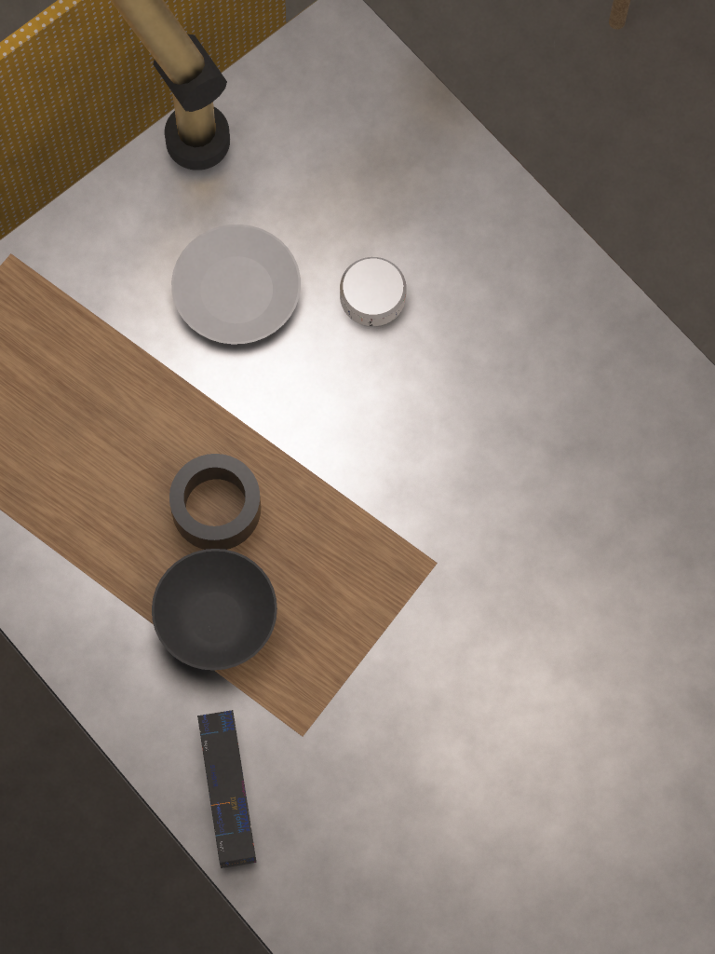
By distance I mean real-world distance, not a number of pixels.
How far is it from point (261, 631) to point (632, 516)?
0.488m

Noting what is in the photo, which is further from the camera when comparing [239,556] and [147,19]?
[239,556]

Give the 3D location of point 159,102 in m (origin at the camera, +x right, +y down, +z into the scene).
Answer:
(-0.287, -0.543, 3.456)

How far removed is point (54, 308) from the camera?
3.050 metres

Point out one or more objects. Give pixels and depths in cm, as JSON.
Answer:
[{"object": "plate", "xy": [236, 284], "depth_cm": 306.0}]

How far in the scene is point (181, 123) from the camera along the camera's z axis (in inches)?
119.47

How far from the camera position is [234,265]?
3.068m

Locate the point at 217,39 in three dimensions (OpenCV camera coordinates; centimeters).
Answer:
(-20.2, -63.0, 342.6)

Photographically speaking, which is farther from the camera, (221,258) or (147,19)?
(221,258)

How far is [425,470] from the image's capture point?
9.809ft

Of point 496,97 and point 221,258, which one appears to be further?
point 496,97

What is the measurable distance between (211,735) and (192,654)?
0.110 metres

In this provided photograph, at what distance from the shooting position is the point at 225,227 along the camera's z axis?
3062 millimetres

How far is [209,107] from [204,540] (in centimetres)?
55.1

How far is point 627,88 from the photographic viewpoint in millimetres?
4020

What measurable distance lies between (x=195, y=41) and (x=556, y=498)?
0.722 metres

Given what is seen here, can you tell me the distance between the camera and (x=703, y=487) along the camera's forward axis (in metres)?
2.987

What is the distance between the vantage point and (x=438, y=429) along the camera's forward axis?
3007mm
